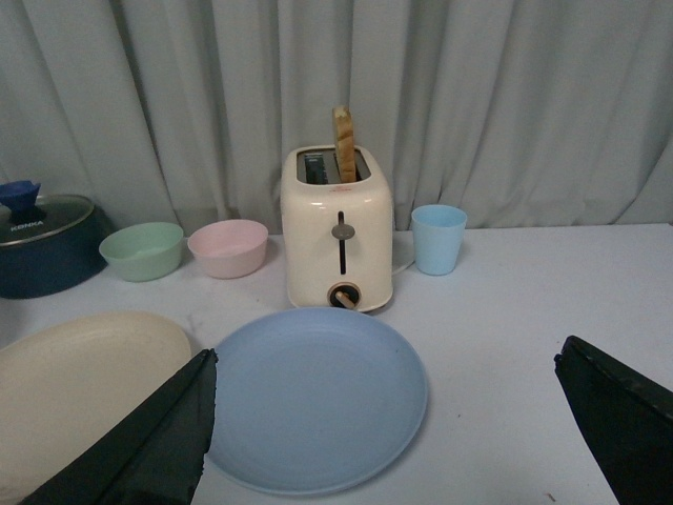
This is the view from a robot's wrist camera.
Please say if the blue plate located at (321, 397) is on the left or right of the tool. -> left
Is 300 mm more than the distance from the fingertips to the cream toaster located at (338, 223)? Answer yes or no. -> No.
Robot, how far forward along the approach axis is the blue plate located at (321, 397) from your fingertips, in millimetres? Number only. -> 215
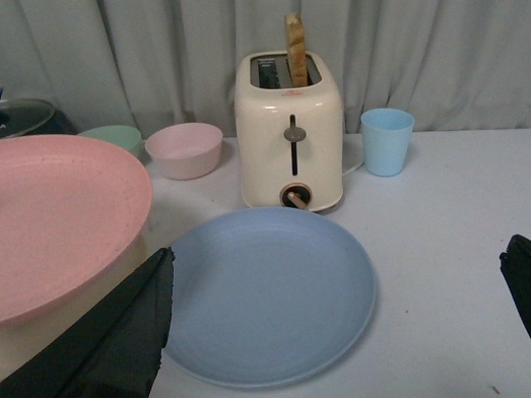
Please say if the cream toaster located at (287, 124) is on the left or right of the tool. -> left
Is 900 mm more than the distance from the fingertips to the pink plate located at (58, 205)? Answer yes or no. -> Yes.
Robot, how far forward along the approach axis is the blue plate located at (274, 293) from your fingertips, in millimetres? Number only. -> 216
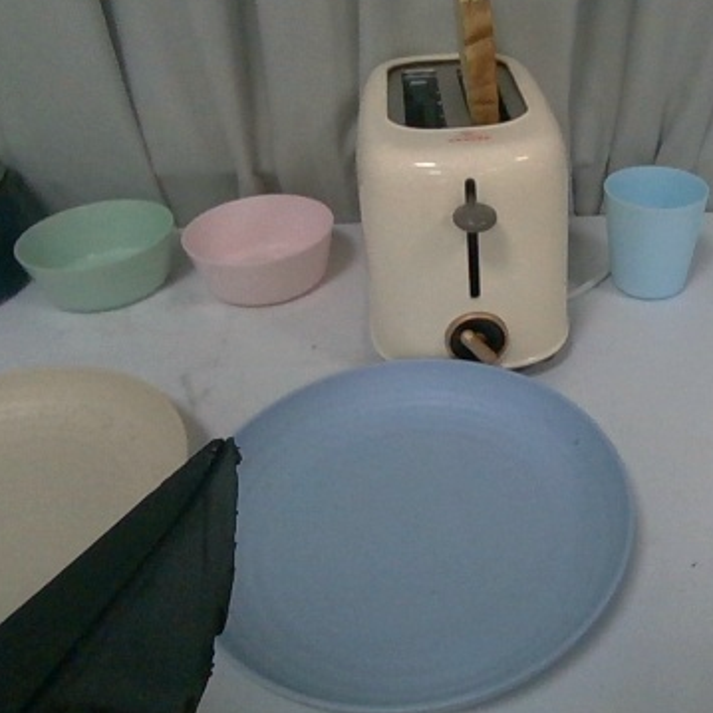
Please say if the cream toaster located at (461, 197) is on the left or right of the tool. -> left
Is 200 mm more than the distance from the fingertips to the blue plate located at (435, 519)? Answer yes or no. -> No.
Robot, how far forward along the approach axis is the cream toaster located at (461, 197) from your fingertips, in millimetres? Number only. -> 333
